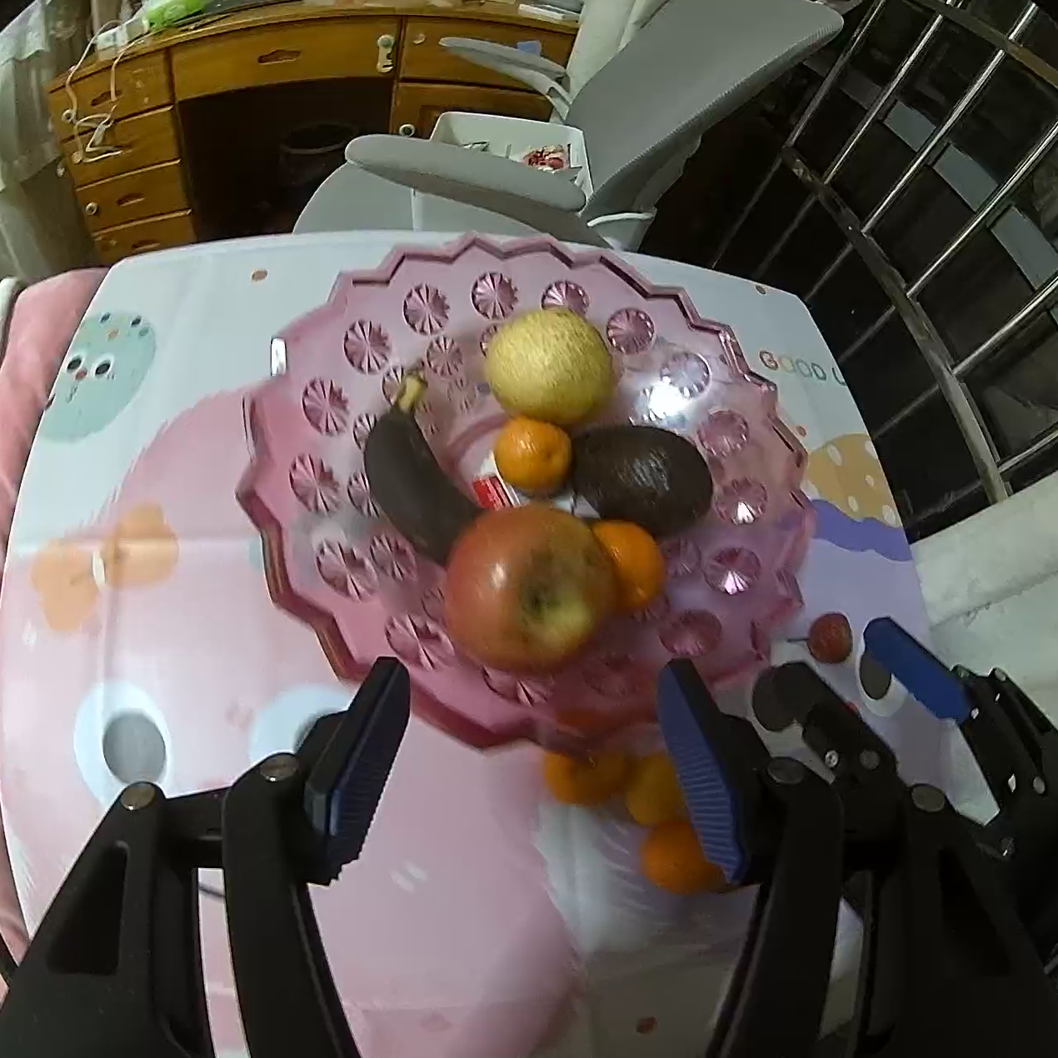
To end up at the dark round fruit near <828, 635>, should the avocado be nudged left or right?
right

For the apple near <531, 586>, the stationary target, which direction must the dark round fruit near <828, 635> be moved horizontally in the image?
left

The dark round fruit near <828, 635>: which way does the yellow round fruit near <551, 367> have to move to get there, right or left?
right

